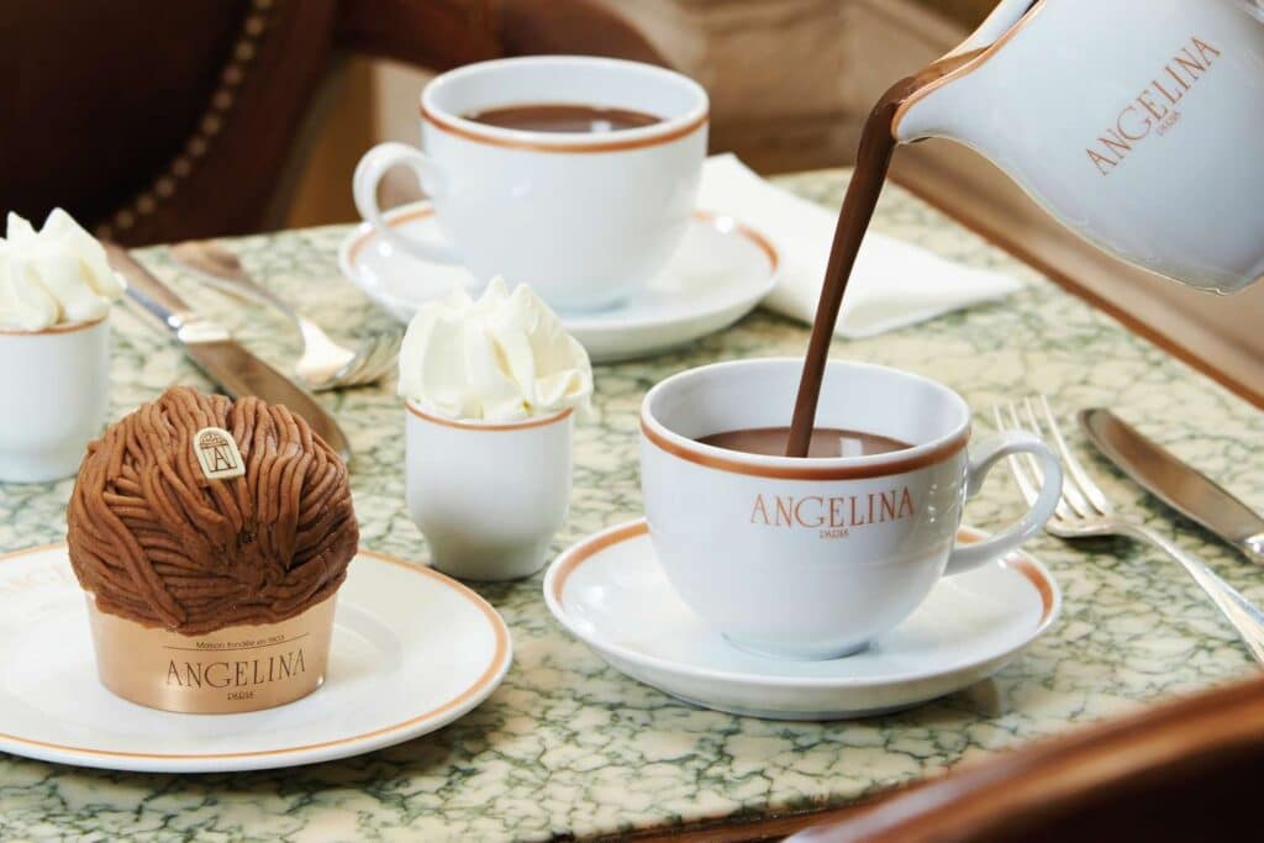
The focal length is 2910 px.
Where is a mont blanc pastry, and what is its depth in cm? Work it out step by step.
Position in the image: (211, 551)
Endpoints: (206, 398), (216, 710)
Span in pixels = sqrt((216 - 206)**2 + (710 - 398)**2) = 312 px
Real span ~ 8.7 cm
Depth = focal length * real span / span in pixels = 2910 * 8.7 / 312 = 81.1 cm
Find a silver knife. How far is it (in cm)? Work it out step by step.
Position in the image: (221, 352)
Endpoints: (105, 248), (351, 453)
Span in pixels = sqrt((351 - 105)**2 + (453 - 248)**2) = 320 px
Real span ~ 12.0 cm
Depth = focal length * real span / span in pixels = 2910 * 12.0 / 320 = 109.1 cm
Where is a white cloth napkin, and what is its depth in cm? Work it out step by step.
Position in the image: (875, 270)
Endpoints: (700, 195), (1001, 296)
Span in pixels = sqrt((1001 - 700)**2 + (296 - 195)**2) = 317 px
Real span ~ 13.1 cm
Depth = focal length * real span / span in pixels = 2910 * 13.1 / 317 = 120.3 cm
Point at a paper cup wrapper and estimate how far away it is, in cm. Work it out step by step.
Position in the image: (214, 663)
Endpoints: (98, 665), (327, 660)
Span in pixels = sqrt((327 - 98)**2 + (665 - 660)**2) = 229 px
Real span ~ 6.5 cm
Depth = focal length * real span / span in pixels = 2910 * 6.5 / 229 = 82.6 cm
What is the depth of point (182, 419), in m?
0.822
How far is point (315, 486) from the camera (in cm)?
81.7
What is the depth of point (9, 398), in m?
0.981
